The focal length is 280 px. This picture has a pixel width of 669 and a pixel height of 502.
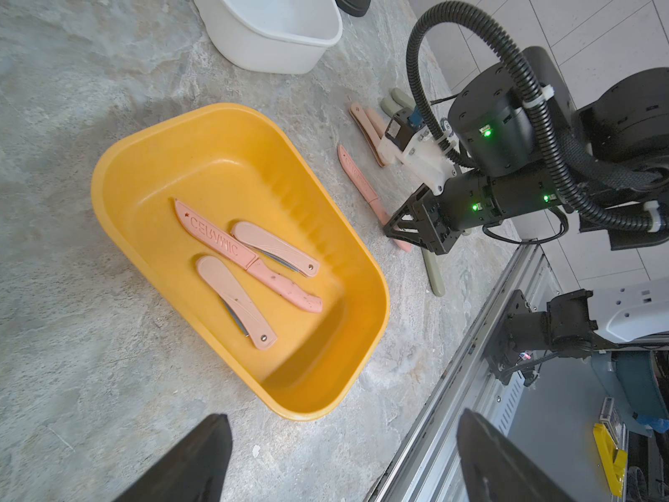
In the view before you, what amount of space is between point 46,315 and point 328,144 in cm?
31.7

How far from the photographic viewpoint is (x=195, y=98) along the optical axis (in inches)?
11.82

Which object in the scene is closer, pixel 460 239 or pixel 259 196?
pixel 259 196

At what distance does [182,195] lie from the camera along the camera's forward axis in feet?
0.871

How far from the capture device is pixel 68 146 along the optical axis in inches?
9.24

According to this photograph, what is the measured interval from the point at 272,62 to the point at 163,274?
0.250 meters

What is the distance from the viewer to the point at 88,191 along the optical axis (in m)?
0.233

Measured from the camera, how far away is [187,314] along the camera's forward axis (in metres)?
0.189

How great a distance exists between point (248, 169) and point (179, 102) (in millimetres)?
86

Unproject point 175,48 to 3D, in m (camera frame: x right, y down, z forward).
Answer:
(-0.162, -0.194, 0.303)

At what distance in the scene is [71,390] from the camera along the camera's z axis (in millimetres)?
197

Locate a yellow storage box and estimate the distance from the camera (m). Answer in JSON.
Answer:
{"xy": [100, 188], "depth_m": 0.183}

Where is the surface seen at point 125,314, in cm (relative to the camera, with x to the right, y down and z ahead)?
(-16.2, 4.6, 22.4)

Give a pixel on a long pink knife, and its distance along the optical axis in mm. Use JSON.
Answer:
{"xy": [358, 179], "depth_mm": 394}

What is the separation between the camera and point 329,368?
269 millimetres

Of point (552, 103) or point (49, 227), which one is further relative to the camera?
point (49, 227)

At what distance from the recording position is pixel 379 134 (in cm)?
44.8

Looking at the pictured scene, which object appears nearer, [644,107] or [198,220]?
[644,107]

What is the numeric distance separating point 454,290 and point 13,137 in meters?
0.515
